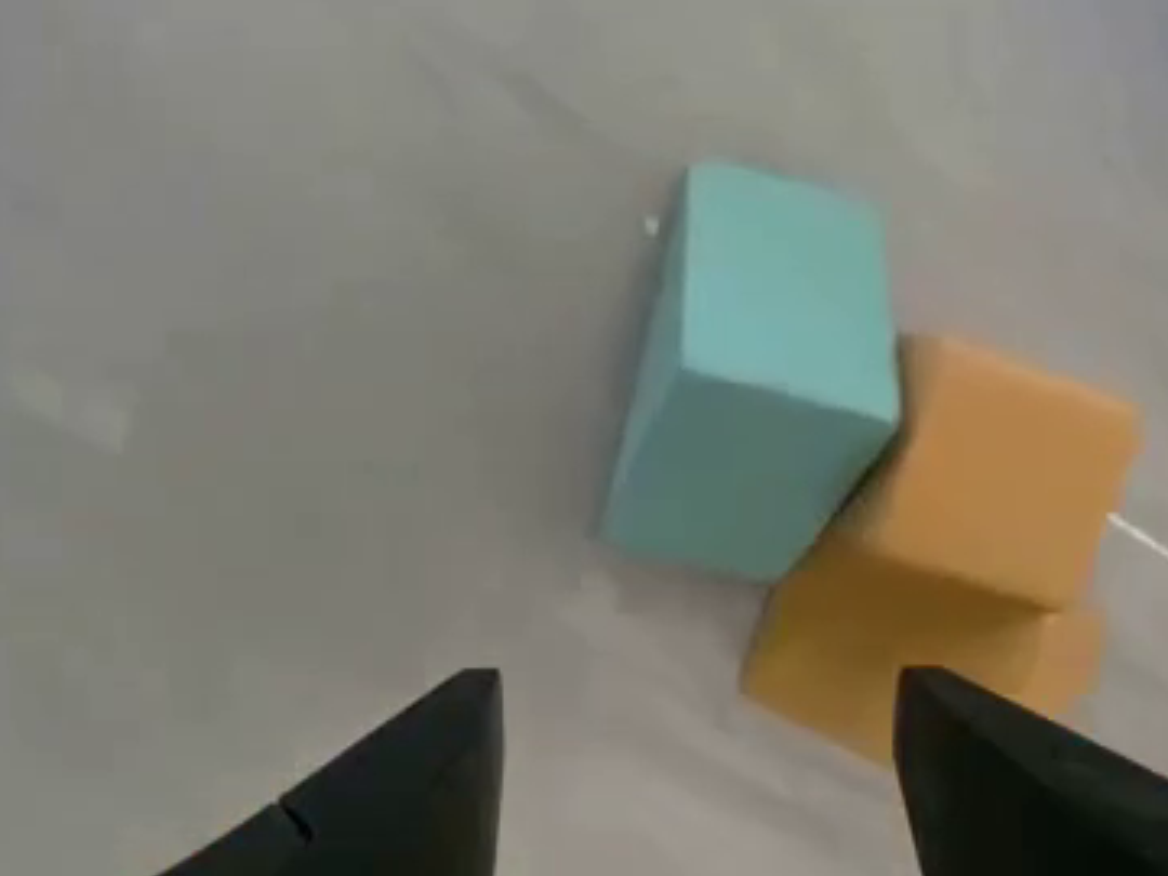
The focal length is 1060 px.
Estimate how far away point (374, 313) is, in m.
0.15
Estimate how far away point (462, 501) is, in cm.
16.0
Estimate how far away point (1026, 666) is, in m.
0.15
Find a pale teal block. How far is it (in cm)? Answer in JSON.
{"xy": [767, 394], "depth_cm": 12.8}
